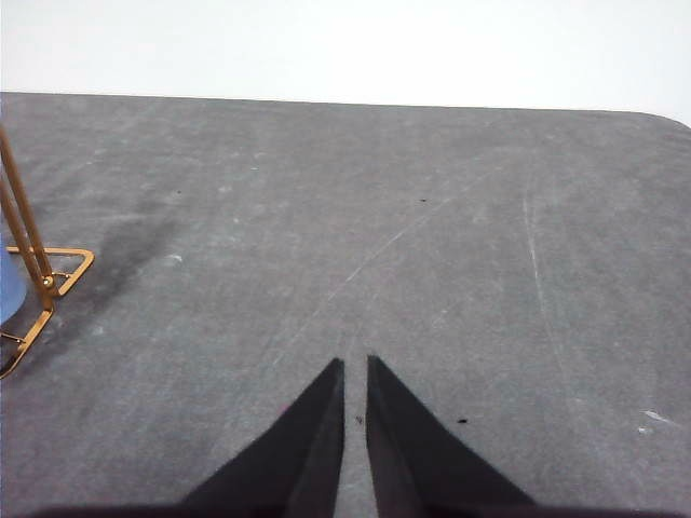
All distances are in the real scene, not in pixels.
<question>What's the as-the-crow-flies distance from the spot at [388, 284] to the spot at [315, 345]?</question>
<answer>7.8 cm.</answer>
<question>88 cm — is the spot at [282, 225] closer than that to the camera?</question>
<answer>Yes.</answer>
<question>So how far is the spot at [249, 94] from the spot at [515, 105]?</question>
<answer>36.8 cm.</answer>
<question>Is the spot at [249, 94] nearer the camera than the spot at [388, 284] is?</question>
<answer>No.</answer>
<question>Relative to the camera, is the spot at [12, 89] nearer than the spot at [174, 292]?</question>
<answer>No.</answer>
<question>If I'm looking through this camera, how far away is the spot at [315, 345]?</question>
<answer>29.1 cm.</answer>
<question>What depth would a depth sensor at the camera report for the spot at [515, 105]?</question>
<answer>67.7 cm.</answer>
